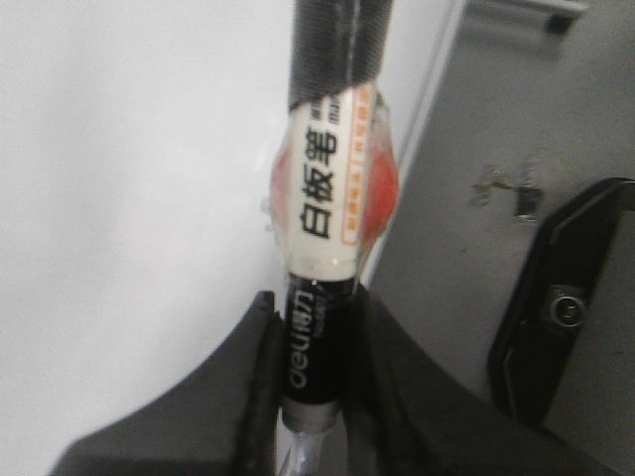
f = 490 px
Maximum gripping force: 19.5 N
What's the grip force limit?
19.5 N
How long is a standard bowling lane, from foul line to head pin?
It's 60 feet, or about 18.3 metres.
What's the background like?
White on the left, grey on the right
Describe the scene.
A black-and-white marker with Chinese text and the deli brand name is in the middle of the view, close to the camera, with a blurry red shape behind it. Dark, out-of-focus gripper parts are near the bottom. The background is a plain white area on the left and a grey area on the right, with a black object at the right edge.
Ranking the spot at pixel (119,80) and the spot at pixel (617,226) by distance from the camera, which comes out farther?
the spot at pixel (617,226)
